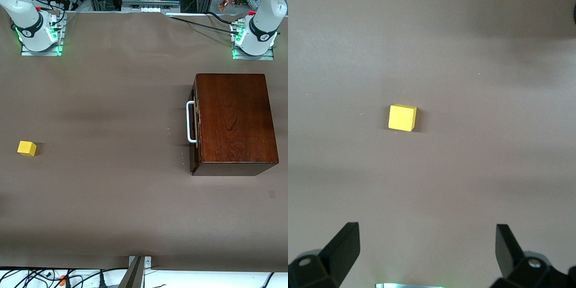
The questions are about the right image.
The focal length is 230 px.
For a two-finger grasp, how wide is the block located at (402,118) (centimeters)? Roughly is fine. Just the number. -> 6
Compute the depth of the block located at (402,118) in camera coordinates. Use centimeters. Roughly is fine. Just the number. -> 49
